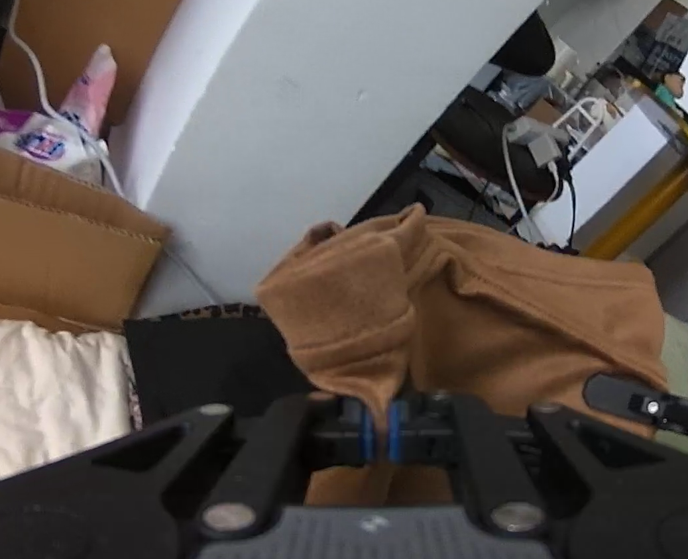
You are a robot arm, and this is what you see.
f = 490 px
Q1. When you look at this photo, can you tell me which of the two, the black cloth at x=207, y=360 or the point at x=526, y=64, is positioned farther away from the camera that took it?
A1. The point at x=526, y=64

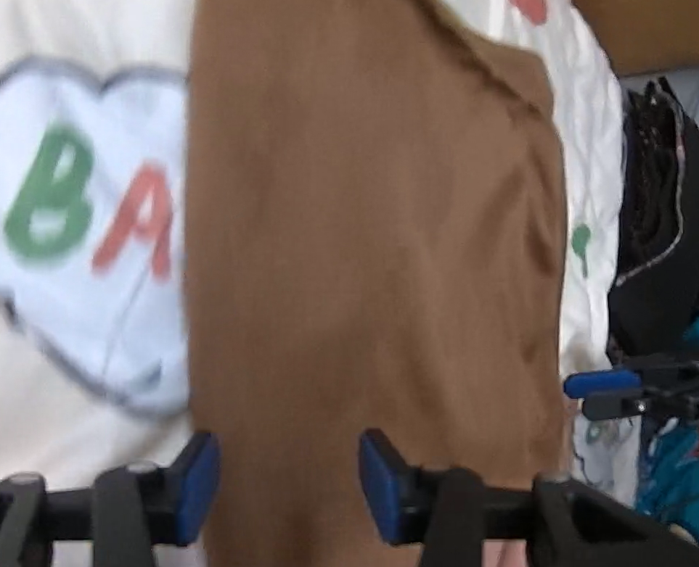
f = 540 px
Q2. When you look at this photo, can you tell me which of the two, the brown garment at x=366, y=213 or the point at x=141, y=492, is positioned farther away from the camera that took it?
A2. The brown garment at x=366, y=213

